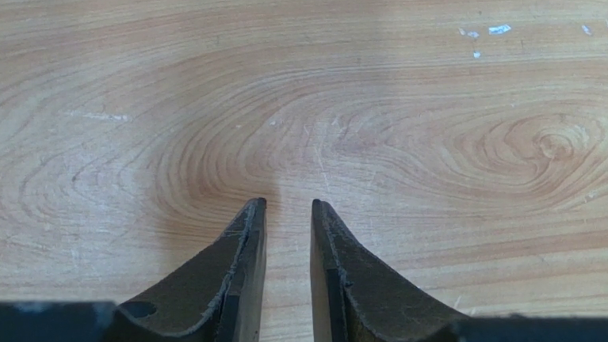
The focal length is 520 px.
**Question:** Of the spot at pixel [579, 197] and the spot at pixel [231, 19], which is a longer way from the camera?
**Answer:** the spot at pixel [579, 197]

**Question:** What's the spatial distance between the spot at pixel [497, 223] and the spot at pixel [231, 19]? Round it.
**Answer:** around 5 in

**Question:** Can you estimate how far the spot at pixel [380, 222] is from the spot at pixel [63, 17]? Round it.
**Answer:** around 5 in

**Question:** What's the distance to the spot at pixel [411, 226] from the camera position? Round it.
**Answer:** around 7 in

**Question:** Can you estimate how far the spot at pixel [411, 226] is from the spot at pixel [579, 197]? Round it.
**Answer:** around 3 in

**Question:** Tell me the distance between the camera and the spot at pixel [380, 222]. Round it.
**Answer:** around 7 in

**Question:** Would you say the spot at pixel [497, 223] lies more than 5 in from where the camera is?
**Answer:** yes

